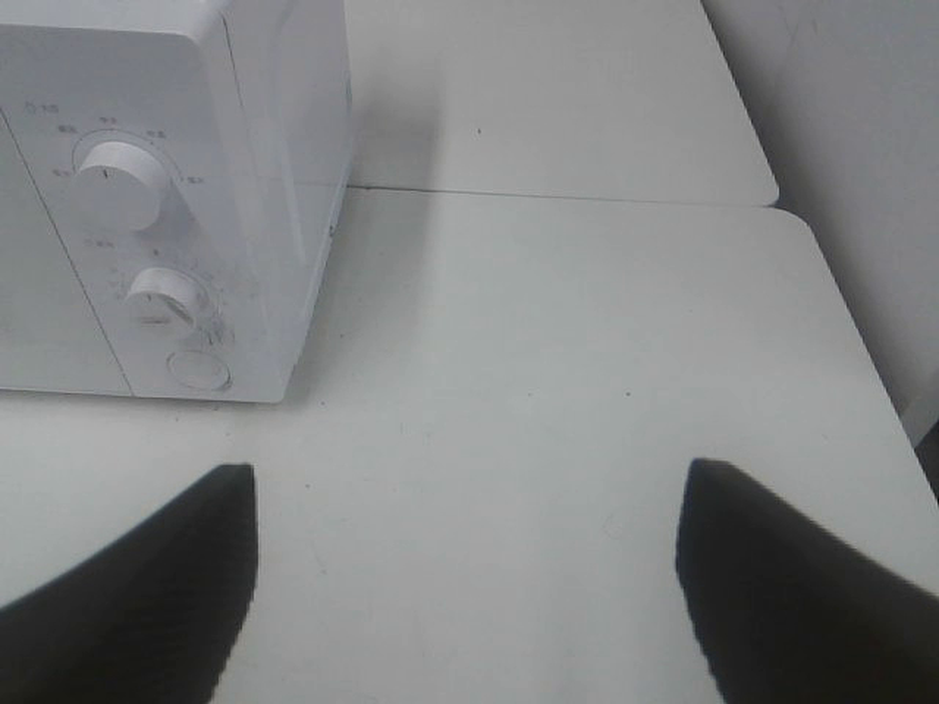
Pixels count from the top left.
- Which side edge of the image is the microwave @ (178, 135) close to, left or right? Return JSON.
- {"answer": "left"}
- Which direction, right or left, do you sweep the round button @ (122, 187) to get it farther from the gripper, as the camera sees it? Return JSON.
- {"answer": "left"}
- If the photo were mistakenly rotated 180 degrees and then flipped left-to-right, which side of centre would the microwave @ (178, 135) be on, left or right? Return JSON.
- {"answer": "left"}
